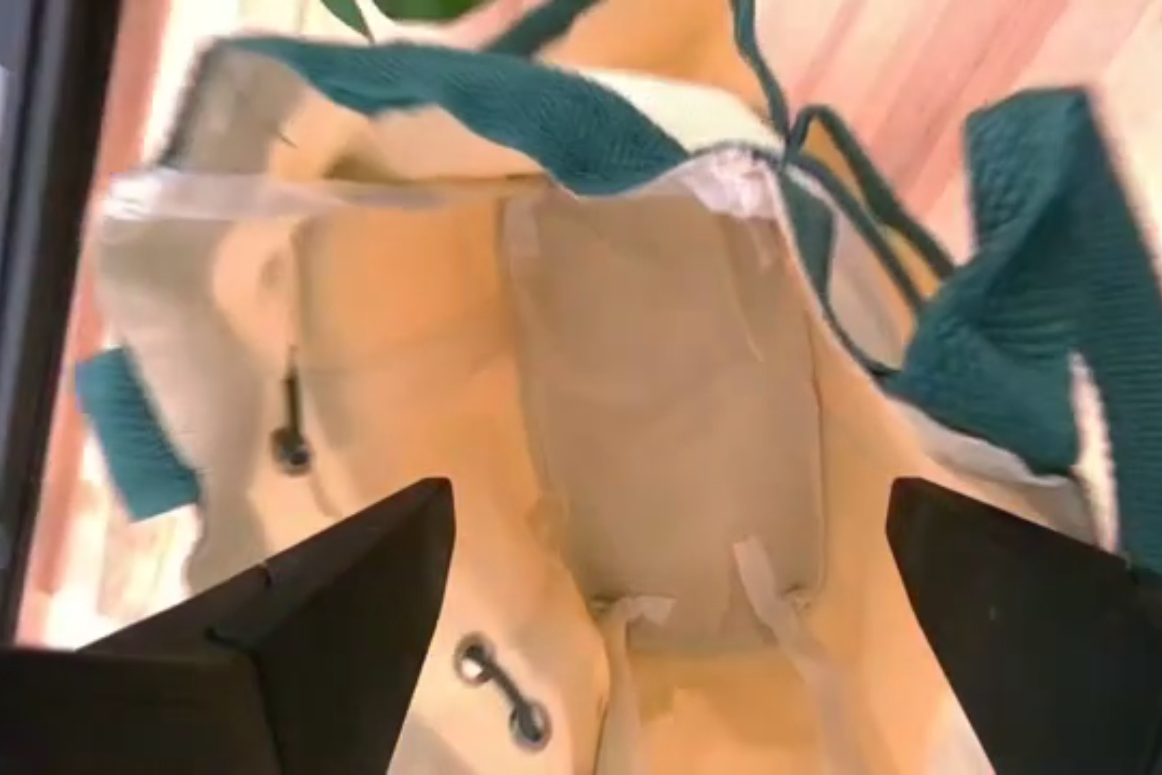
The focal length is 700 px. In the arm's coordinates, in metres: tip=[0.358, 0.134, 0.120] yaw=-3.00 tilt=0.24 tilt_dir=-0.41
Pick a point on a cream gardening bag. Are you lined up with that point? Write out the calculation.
Cream gardening bag: pixel (592, 293)
Spot straight below the gripper: (727, 365)
Offset right in the image ≈ -0.045 m
Offset up in the image ≈ 0.024 m
Image right, in the arm's axes = (cos(yaw), sin(yaw)) = (cos(-3.00), sin(-3.00)) = (-0.990, -0.141)
Image up, in the arm's axes = (-sin(yaw), cos(yaw)) = (0.141, -0.990)
Move = offset right · image right + offset up · image up = -0.045 · (-0.990, -0.141) + 0.024 · (0.141, -0.990) = (0.048, -0.017) m
Goal = tip + move = (0.358, 0.134) + (0.048, -0.017) = (0.406, 0.117) m
Length of the move = √(0.048² + (-0.017)²) = 0.051 m
Lined up (within 0.02 m)? 0.051 ≥ 0.02, so no
